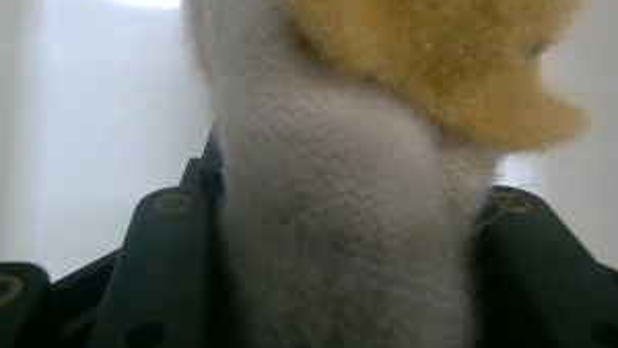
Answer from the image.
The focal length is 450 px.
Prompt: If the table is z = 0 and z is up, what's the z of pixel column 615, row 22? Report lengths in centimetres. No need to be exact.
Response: It's 0 centimetres up.

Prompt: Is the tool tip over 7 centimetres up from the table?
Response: no

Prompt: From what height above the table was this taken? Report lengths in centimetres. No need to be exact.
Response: The camera is at 16 centimetres.

